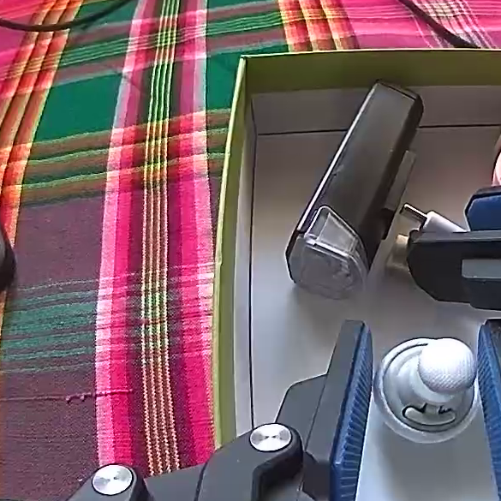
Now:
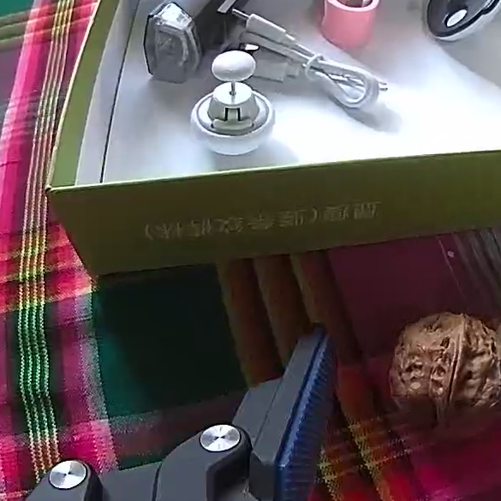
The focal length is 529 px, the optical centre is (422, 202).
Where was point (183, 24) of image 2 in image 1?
[346, 244]
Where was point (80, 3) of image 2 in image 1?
[176, 130]
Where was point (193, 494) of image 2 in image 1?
on the gripper
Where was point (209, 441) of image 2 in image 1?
on the gripper
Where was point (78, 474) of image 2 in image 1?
on the gripper
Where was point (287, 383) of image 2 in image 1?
on the gripper
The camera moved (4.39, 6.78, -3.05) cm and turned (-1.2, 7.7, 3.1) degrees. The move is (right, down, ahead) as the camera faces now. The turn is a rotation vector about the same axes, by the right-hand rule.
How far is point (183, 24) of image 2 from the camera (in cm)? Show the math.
Match in image 1: (346, 244)
Lens distortion: too large to triangulate
Depth by eye: about 15.5 cm
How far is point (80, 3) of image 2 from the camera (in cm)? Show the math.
Match in image 1: (176, 130)
Lens distortion: too large to triangulate
Depth by eye: about 19.7 cm
